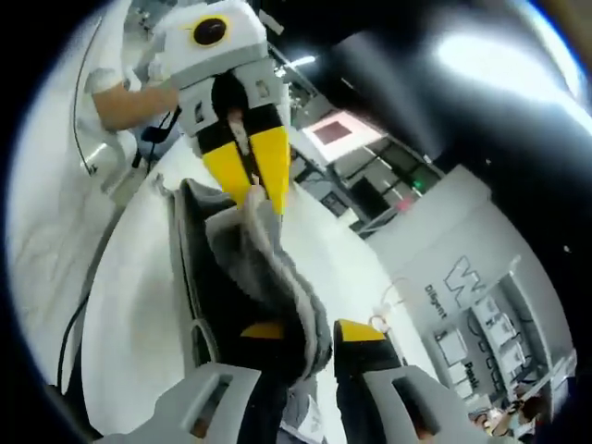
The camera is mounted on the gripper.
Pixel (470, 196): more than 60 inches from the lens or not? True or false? True
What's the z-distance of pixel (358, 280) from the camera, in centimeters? 60 centimeters
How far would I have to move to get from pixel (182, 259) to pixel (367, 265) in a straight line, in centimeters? 78 centimeters
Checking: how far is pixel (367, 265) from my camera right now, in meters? 0.84 meters
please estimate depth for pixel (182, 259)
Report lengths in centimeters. 18 centimeters
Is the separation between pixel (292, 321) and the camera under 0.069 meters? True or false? False
